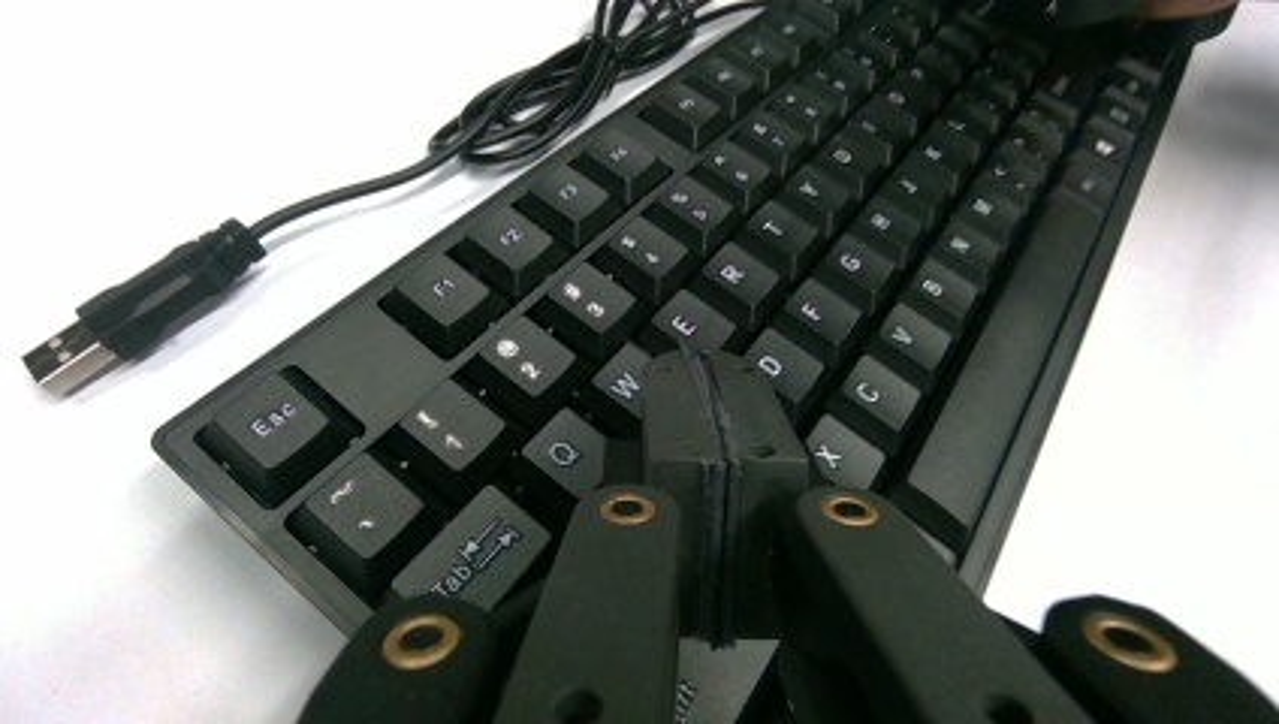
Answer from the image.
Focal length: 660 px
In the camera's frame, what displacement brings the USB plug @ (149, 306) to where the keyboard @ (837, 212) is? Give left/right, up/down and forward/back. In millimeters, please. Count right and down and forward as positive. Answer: [146, -26, 33]
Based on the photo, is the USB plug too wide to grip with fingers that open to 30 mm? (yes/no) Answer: No.
